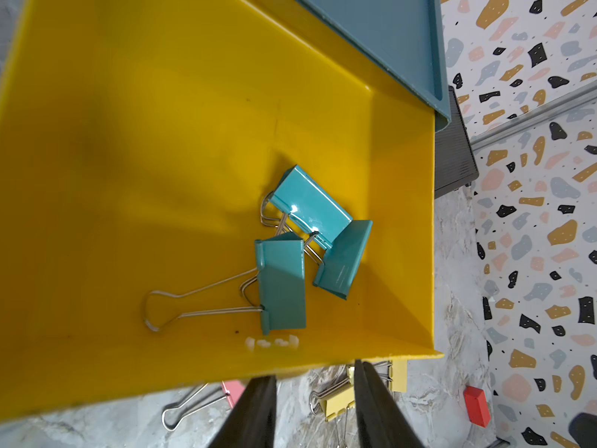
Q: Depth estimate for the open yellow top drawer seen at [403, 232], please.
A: Depth: 16.2 centimetres.
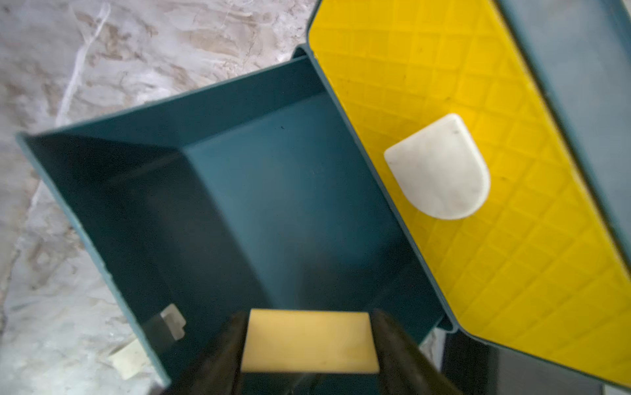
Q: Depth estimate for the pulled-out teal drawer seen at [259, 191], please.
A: Depth: 17.2 centimetres.
